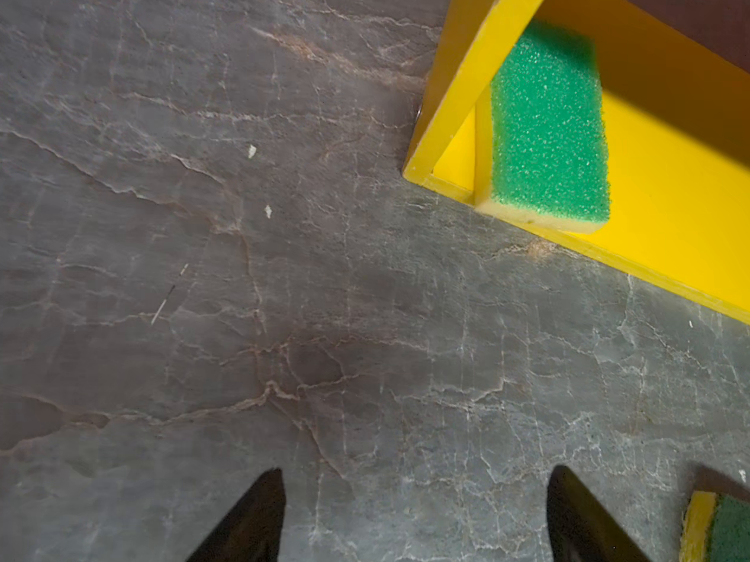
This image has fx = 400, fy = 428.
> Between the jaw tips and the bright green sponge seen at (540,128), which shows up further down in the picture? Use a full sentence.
In the picture, the jaw tips appear further down.
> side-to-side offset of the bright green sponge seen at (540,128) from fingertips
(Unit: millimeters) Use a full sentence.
The side offset from the fingertips to the bright green sponge seen at (540,128) works out to 64 mm right.
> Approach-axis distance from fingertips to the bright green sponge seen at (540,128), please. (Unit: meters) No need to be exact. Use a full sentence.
The gripper's remaining advance to be level with the bright green sponge seen at (540,128) is 0.15 m.
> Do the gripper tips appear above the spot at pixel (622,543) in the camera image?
Yes.
